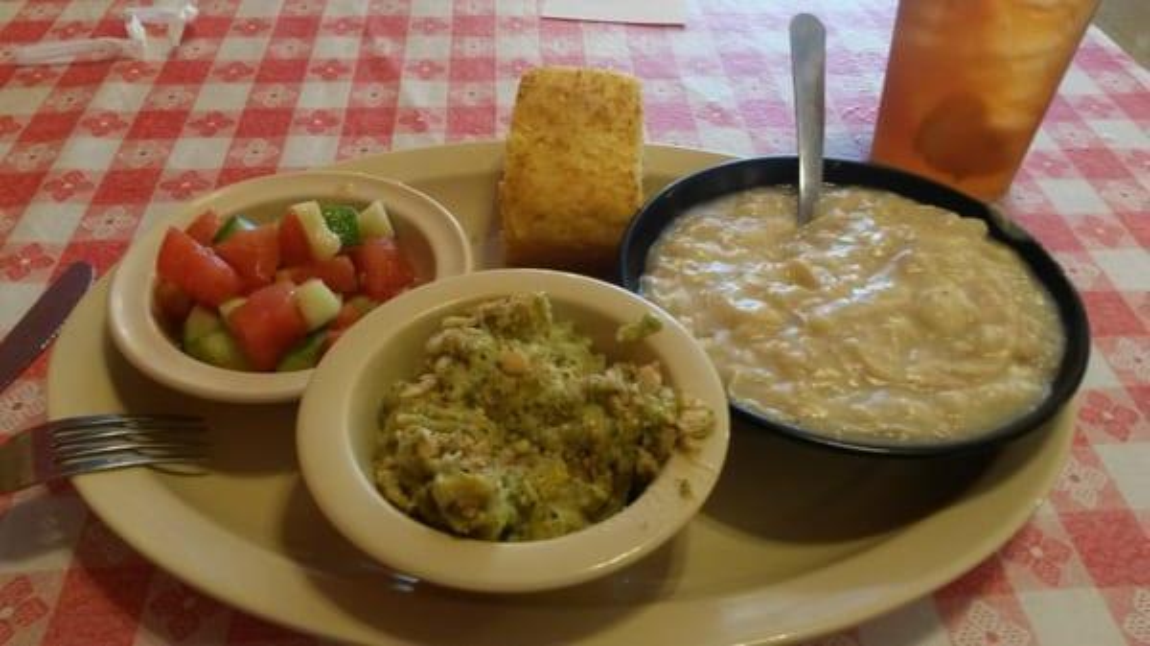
distance between the white bowl of salad at (514, 430) and the metal spoon at (809, 106) - 20 cm.
depth of the metal spoon at (809, 106) - 49 cm.
farther item, the white ceramic bowl rim at (501, 556) vs the black bowl at (915, 192) - The black bowl.
